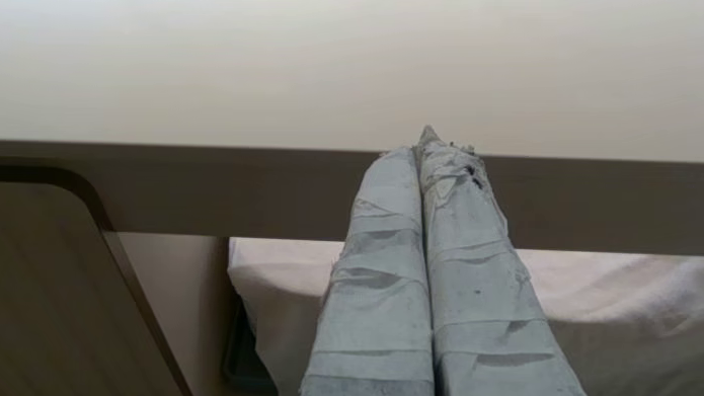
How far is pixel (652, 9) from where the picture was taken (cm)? 48.3cm or so.
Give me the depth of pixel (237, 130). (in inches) About 15.9in.
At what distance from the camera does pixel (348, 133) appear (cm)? 39.9cm, roughly.
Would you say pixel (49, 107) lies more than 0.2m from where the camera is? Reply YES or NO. YES
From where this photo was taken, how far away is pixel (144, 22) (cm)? 49.8cm or so.
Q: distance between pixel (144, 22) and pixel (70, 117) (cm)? They're about 11.5cm apart.
